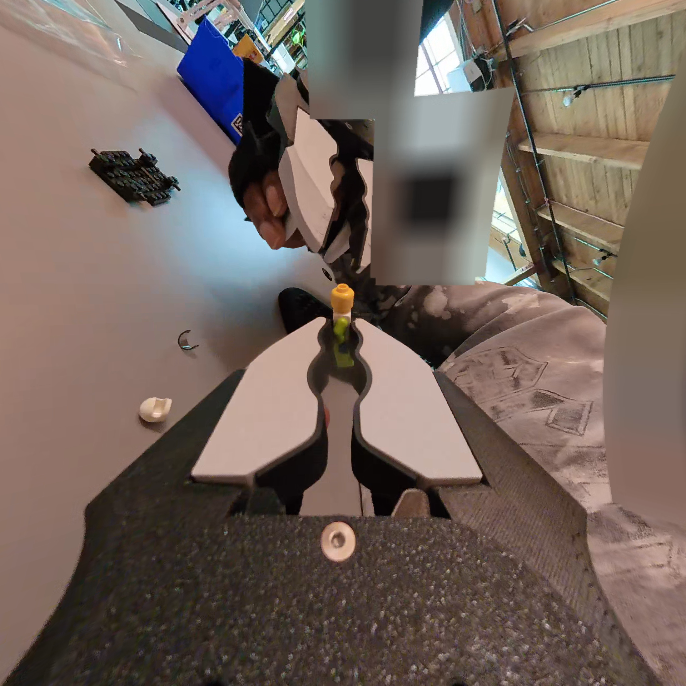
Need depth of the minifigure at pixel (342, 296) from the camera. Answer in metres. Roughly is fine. Approx. 0.12 metres.
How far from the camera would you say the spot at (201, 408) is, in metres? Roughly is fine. Approx. 0.08 metres.
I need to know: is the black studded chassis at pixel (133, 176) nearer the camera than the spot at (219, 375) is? Nope.
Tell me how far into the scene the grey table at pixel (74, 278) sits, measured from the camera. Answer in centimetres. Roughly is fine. Approx. 17 centimetres.
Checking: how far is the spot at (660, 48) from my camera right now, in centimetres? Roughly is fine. Approx. 243 centimetres.
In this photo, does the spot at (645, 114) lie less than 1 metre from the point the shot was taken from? Nope.
